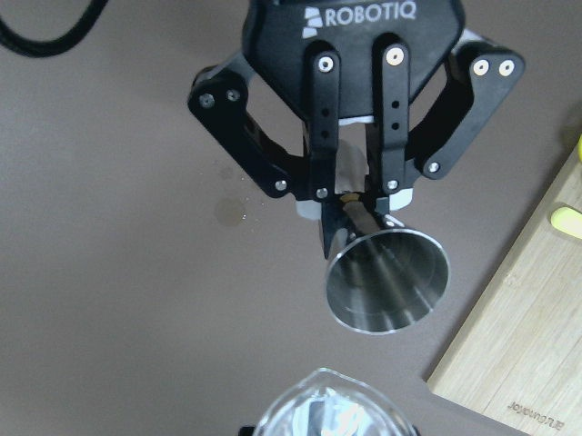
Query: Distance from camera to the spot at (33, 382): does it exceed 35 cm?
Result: yes
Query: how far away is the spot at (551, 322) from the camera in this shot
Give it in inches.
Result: 16.7 in
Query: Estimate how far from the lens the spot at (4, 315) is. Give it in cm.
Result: 41.9 cm
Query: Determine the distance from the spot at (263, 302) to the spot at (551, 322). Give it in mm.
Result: 292 mm
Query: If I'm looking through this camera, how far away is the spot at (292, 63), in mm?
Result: 148 mm
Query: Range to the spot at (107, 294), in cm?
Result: 41.8 cm
